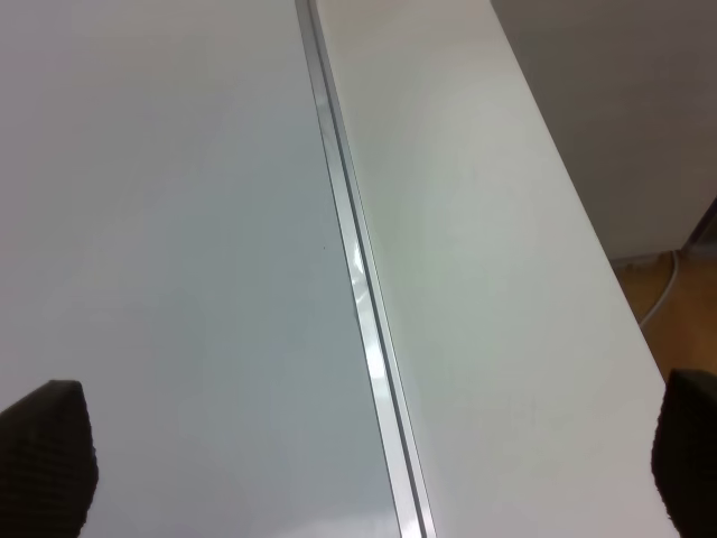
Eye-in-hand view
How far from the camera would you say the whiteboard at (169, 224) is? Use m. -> Around 0.442 m.
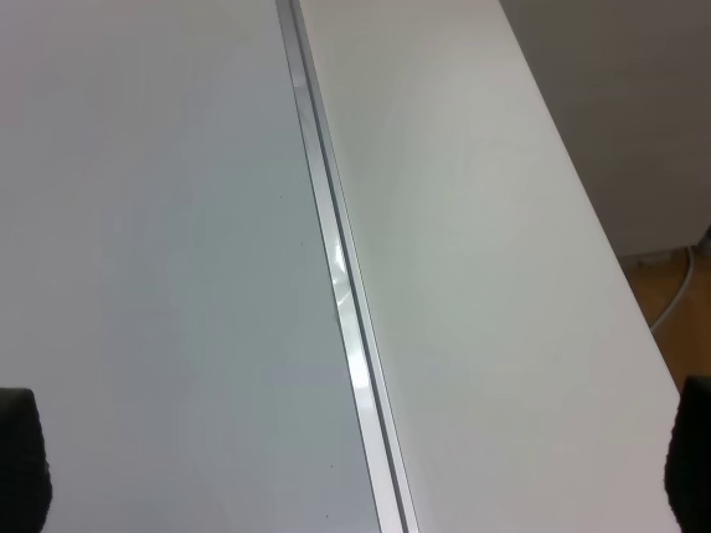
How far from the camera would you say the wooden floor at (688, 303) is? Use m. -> Around 1.303 m.
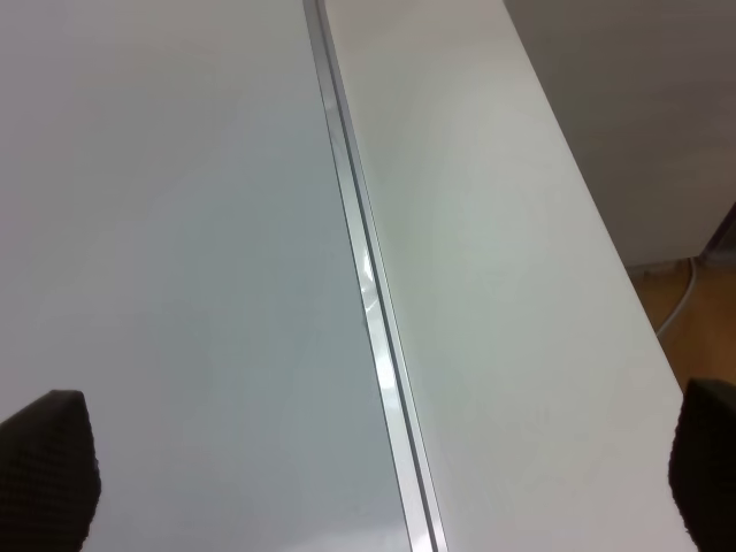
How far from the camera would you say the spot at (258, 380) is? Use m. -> Around 0.377 m.
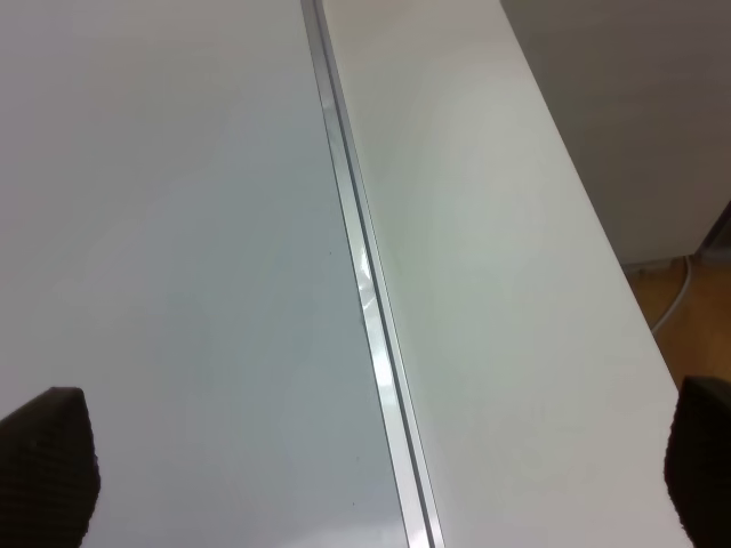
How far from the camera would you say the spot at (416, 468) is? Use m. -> Around 0.347 m.
